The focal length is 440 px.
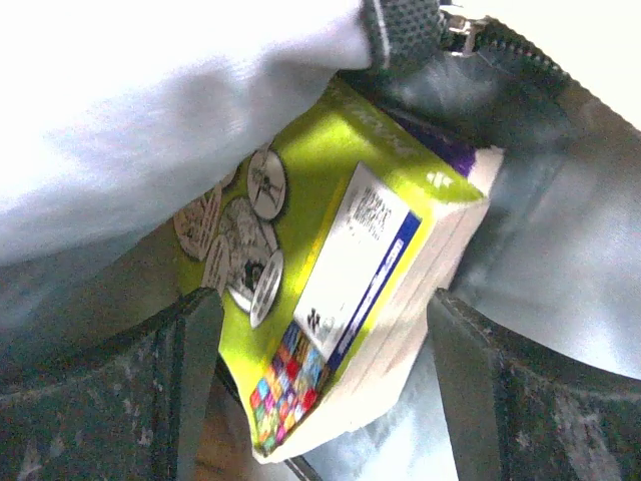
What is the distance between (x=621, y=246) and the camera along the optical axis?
16.1 cm

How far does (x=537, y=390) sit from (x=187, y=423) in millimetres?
91

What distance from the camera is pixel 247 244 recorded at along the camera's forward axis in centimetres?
16.9

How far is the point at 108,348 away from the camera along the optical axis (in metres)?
0.09

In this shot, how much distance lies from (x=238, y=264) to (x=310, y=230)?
0.133ft

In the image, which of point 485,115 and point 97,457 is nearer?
point 97,457

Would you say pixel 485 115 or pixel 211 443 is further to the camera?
pixel 211 443

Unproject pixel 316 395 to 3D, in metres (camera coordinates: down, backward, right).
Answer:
(0.054, -0.151, -0.001)

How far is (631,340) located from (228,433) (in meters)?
0.21

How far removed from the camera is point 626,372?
6.40 inches

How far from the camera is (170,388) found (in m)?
0.11

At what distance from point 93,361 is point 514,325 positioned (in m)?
0.17

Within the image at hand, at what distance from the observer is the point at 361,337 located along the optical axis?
140 millimetres

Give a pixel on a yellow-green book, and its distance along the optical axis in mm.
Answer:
(352, 201), 137 mm

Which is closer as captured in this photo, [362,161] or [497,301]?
[362,161]

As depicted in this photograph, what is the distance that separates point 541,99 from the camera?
17.3cm

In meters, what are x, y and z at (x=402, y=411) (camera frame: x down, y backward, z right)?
(0.088, -0.221, 0.042)

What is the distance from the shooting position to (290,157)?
15.0 centimetres
